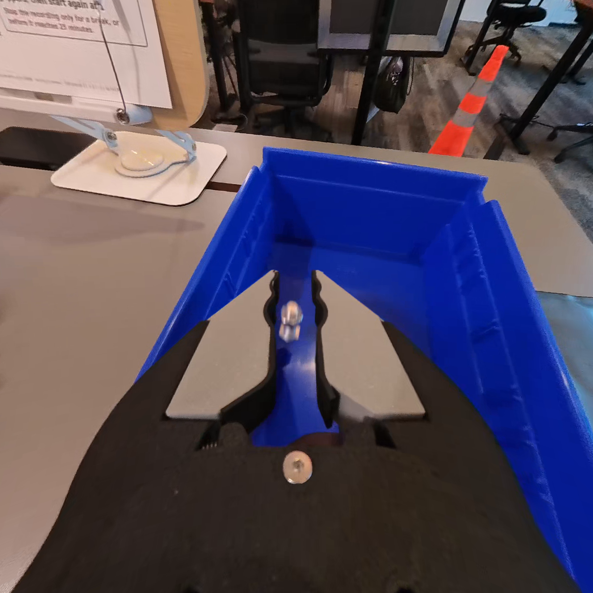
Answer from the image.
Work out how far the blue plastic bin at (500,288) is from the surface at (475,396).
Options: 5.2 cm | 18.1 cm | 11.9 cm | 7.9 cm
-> 7.9 cm
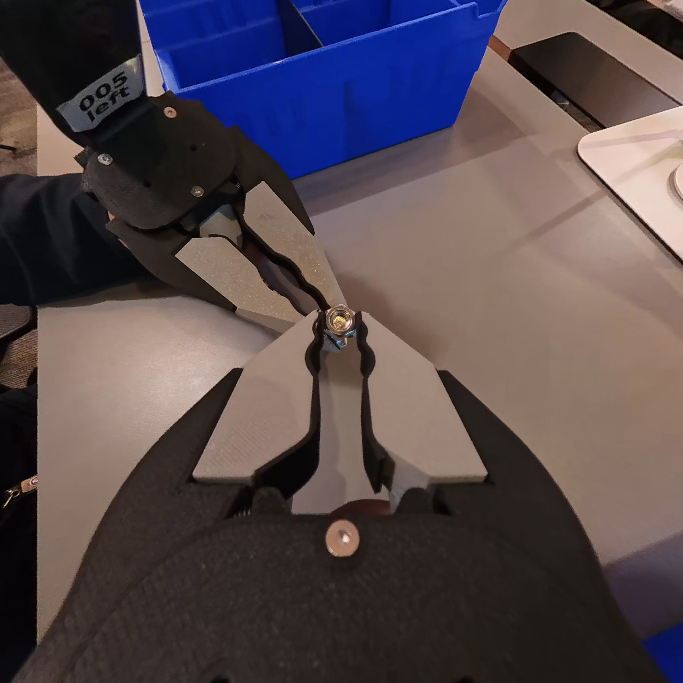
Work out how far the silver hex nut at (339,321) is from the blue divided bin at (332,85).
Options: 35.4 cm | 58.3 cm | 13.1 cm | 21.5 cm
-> 21.5 cm
